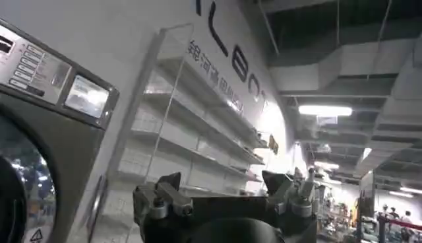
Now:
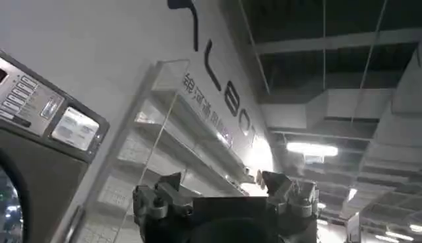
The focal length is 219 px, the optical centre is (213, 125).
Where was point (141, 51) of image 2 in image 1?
[142, 19]
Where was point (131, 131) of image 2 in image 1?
[141, 102]
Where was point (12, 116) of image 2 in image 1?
[25, 86]
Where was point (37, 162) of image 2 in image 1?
[56, 130]
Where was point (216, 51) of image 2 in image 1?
[220, 14]
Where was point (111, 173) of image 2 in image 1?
[127, 144]
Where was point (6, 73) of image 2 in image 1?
[12, 42]
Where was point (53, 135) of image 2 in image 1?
[66, 104]
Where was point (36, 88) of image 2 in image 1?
[43, 57]
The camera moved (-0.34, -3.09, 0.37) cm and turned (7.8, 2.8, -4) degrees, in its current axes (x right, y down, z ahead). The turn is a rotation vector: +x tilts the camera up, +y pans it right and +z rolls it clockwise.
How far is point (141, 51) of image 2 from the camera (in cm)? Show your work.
In image 1: (142, 19)
Lens distortion: small
Without the rotation = (142, 19) rotated by (-7.8, -2.8, 4) degrees = (141, 48)
Shift in y = 48 − 51 = -3 px, too small to triangulate
Depth by eye ≈ 177.6 cm
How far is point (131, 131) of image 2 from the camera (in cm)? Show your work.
In image 1: (141, 102)
Lens distortion: small
Without the rotation = (141, 102) rotated by (-7.8, -2.8, 4) degrees = (130, 126)
Shift in y = 126 − 131 = -5 px, too small to triangulate
Depth by eye ≈ 166.0 cm
